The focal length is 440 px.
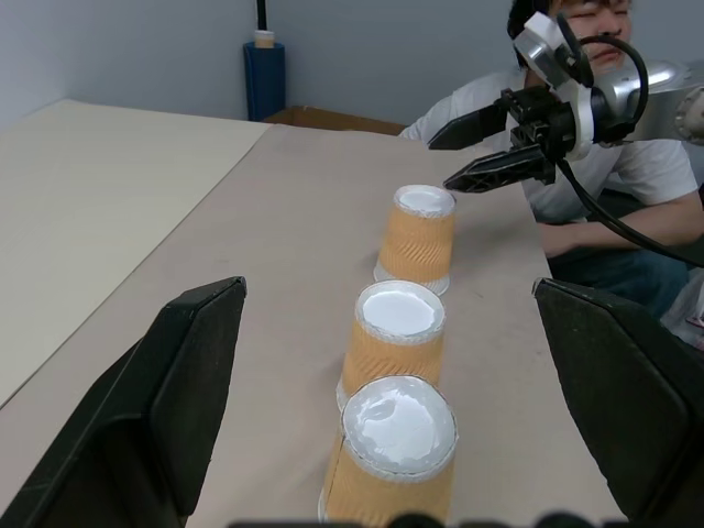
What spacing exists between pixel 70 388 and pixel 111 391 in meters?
0.28

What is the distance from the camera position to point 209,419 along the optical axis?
7.9 centimetres

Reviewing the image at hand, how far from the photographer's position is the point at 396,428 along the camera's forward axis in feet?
0.61

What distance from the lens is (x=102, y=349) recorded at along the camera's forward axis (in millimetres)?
317

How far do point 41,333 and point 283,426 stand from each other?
0.671 ft

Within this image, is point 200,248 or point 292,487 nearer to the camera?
point 292,487

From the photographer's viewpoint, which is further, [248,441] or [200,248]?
[200,248]

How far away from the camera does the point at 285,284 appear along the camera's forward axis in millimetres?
388

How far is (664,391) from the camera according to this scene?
62 millimetres

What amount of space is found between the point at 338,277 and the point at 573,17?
23.34 inches

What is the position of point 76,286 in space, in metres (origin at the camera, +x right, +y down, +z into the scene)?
(-0.232, 0.017, 0.371)

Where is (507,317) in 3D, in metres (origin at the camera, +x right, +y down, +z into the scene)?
(0.137, 0.043, 0.368)

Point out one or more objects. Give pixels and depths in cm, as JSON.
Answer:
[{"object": "person", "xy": [617, 176], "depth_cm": 85.1}]

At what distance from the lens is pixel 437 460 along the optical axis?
0.570 ft

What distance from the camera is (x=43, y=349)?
31.4 cm

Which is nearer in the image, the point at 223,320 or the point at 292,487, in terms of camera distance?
the point at 223,320

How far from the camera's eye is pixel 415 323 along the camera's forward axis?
24.1 cm

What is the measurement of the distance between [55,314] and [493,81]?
0.83 m
